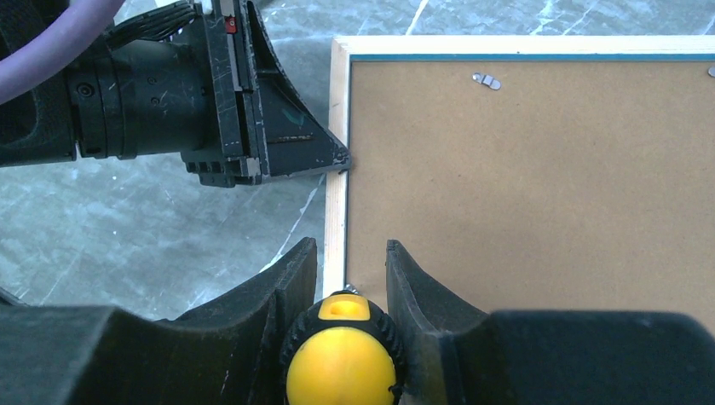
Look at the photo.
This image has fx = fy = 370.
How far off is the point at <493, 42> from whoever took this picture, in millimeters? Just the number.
281
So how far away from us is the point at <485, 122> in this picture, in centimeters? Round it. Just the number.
28
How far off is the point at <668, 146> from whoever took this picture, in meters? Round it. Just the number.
0.26
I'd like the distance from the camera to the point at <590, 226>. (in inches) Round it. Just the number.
10
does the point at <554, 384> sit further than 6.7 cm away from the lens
No
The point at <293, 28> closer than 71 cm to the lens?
Yes
